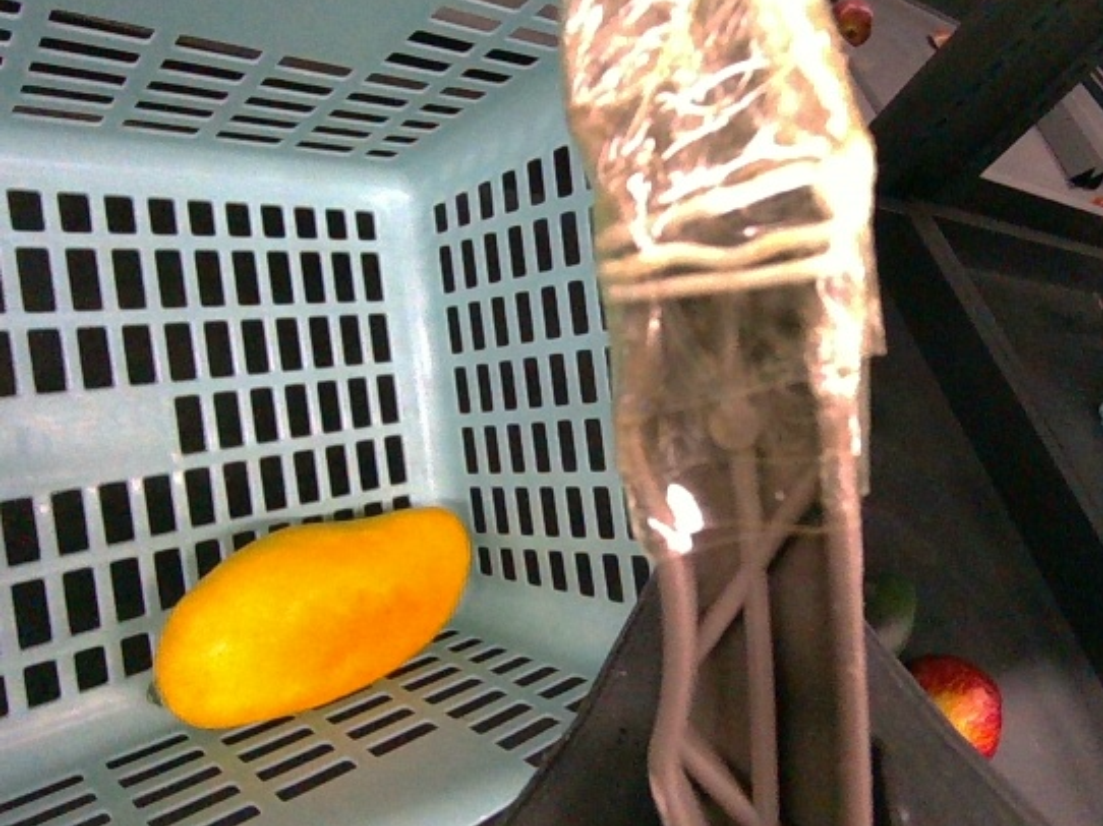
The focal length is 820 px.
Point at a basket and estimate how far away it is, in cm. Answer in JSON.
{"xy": [204, 298], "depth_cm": 29.6}
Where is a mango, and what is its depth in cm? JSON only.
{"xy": [310, 617], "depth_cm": 25.9}
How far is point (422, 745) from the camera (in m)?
0.249
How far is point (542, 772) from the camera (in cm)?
6.4
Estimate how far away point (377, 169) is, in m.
0.335
